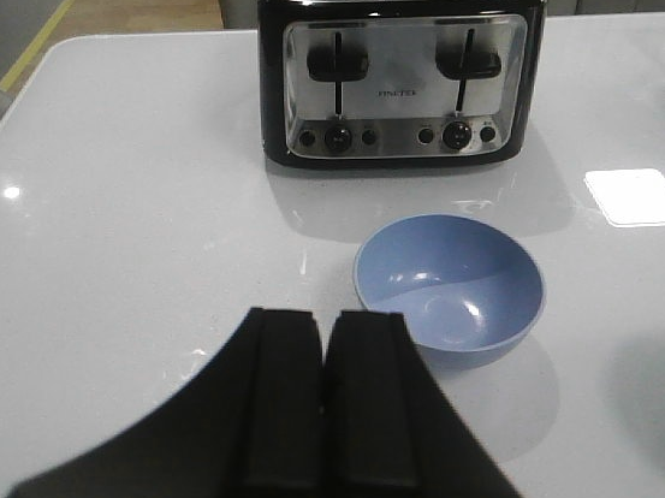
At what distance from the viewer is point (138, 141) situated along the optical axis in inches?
25.89

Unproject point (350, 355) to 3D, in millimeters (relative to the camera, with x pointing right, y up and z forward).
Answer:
(3, -18, 101)

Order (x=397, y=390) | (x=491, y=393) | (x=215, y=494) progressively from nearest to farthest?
(x=215, y=494) < (x=397, y=390) < (x=491, y=393)

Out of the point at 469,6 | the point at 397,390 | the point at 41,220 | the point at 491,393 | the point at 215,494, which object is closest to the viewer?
the point at 215,494

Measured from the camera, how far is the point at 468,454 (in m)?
0.078

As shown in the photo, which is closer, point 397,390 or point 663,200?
point 397,390

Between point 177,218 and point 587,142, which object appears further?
point 587,142

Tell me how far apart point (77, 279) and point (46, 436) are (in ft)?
0.474

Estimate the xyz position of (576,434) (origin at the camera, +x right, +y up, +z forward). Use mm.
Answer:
(160, -122, 399)

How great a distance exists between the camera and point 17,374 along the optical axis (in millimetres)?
439

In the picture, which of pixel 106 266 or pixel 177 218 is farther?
pixel 177 218

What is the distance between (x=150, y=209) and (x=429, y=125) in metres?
0.283

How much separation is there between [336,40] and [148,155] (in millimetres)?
254

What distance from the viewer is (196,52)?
81.4 cm

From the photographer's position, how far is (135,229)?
0.552 meters

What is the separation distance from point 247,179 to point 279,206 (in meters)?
0.056

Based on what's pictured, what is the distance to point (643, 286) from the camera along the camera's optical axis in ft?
1.612

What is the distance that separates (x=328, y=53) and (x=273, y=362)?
1.503ft

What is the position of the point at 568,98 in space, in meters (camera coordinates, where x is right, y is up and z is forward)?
(0.284, 0.182, 0.710)

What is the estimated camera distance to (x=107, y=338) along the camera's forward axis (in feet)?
1.512

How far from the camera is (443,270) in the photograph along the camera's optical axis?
0.487 meters

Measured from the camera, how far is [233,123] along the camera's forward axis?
68.2cm

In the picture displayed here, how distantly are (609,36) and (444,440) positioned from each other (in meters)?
0.897
